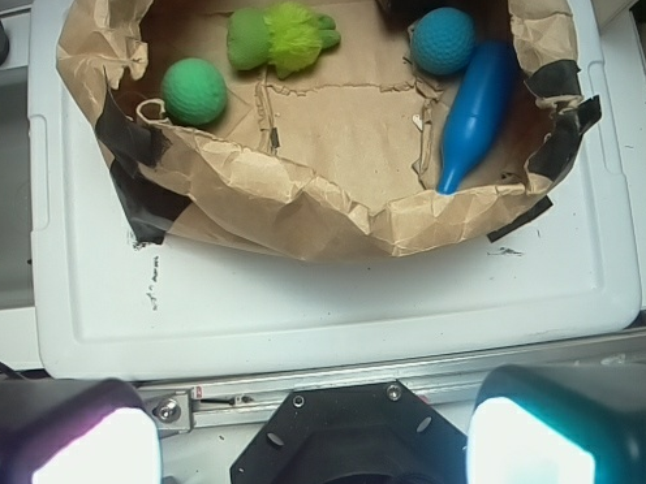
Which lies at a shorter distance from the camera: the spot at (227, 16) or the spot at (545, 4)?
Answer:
spot at (545, 4)
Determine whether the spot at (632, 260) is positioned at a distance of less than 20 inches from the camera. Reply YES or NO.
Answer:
YES
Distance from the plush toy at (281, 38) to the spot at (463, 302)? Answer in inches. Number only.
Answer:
8.1
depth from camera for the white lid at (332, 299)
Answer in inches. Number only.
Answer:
11.0
